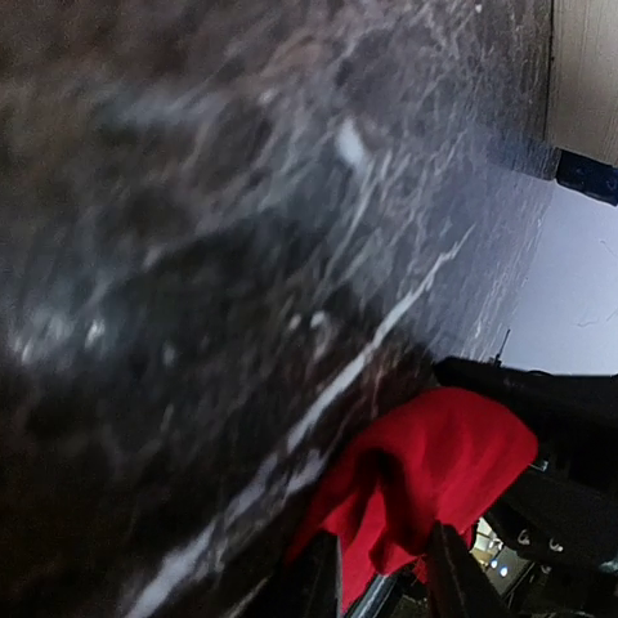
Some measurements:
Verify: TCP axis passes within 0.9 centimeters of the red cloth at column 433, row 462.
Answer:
No.
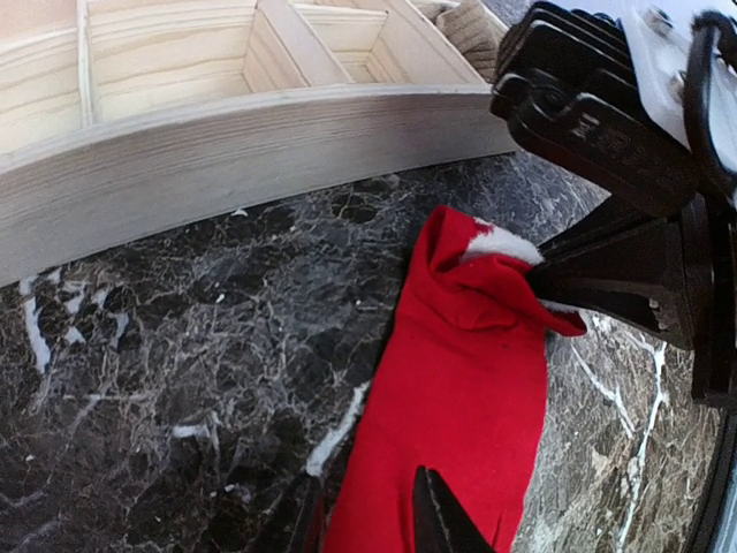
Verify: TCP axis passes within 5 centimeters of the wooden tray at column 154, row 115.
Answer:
No.
